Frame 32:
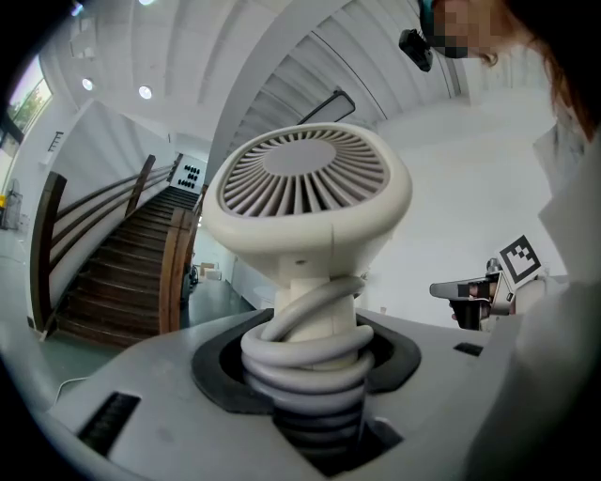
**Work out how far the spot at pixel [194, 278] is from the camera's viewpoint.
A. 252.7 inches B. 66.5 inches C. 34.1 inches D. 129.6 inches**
D.

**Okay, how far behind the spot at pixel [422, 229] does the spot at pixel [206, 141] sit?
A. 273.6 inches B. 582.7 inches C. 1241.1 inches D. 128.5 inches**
D.

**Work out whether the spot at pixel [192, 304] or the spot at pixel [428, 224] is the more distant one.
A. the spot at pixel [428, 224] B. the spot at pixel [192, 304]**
B.

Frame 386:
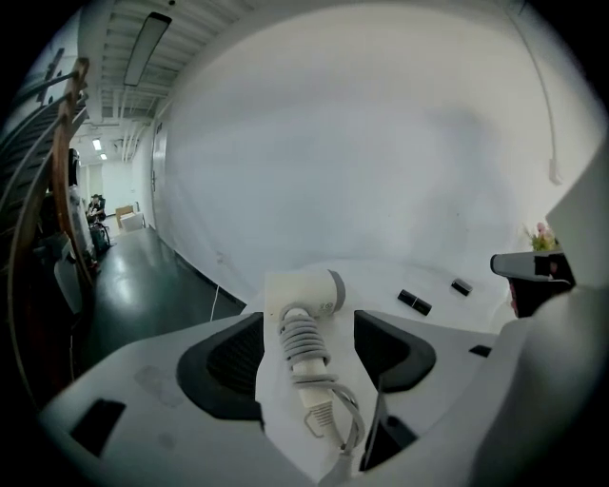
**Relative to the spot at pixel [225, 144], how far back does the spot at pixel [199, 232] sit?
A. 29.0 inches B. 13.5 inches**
B.

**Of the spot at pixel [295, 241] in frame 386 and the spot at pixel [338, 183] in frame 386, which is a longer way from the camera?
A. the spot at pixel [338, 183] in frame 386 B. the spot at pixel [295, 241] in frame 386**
B.

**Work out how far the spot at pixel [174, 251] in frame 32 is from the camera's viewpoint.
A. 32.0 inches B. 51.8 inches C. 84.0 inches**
A.

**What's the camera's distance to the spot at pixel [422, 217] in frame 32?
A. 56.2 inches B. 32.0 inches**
B.

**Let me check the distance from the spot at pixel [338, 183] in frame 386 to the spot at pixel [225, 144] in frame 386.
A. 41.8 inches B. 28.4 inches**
B.

